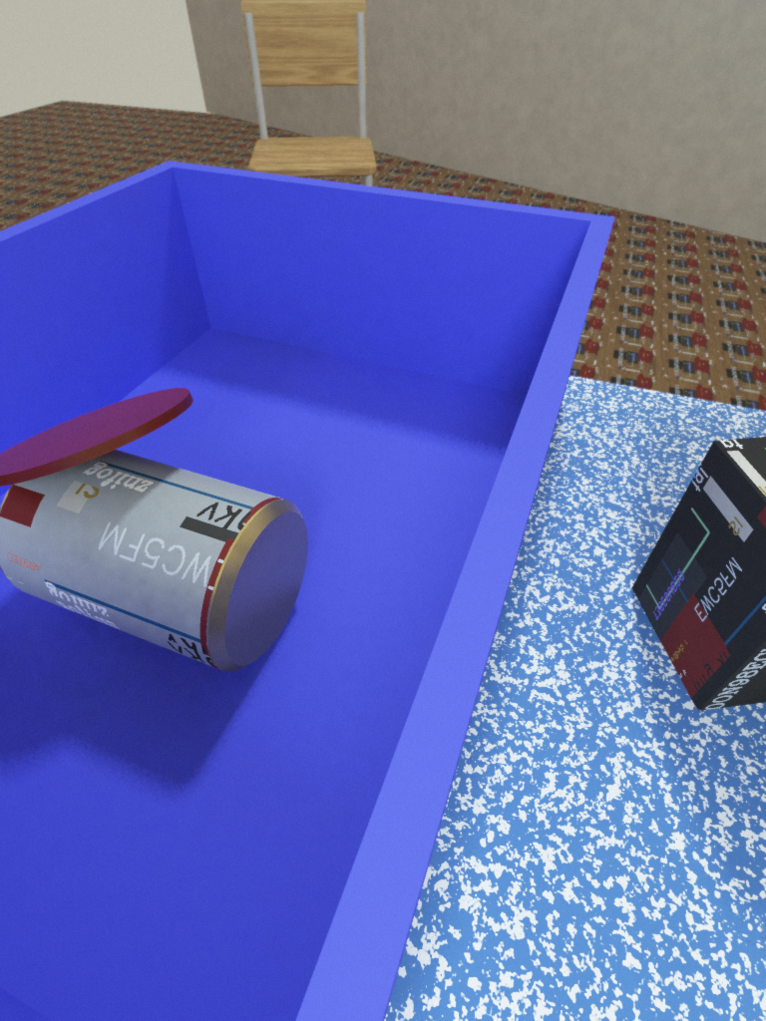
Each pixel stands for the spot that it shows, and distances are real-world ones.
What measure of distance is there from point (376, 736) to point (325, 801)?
31 millimetres

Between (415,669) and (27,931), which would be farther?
(415,669)

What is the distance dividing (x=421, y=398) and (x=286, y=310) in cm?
12.8

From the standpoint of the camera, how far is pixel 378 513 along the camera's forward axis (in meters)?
0.309

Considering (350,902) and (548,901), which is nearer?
(350,902)

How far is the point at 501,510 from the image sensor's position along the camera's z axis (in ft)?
0.488

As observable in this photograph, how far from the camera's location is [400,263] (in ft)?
1.178

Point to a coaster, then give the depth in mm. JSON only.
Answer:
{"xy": [91, 435], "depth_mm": 213}

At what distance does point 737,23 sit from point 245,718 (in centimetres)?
330.1

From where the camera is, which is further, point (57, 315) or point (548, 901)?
point (57, 315)

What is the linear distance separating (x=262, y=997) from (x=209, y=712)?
96mm

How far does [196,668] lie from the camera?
24.3 cm

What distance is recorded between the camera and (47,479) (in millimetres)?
221

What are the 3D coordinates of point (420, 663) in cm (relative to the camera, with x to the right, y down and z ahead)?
(1.7, 6.8, 24.5)

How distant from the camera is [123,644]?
0.251m

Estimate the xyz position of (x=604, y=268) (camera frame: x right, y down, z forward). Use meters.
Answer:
(0.969, -1.056, 2.392)

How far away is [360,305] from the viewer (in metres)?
0.391

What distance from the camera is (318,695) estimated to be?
0.235 m
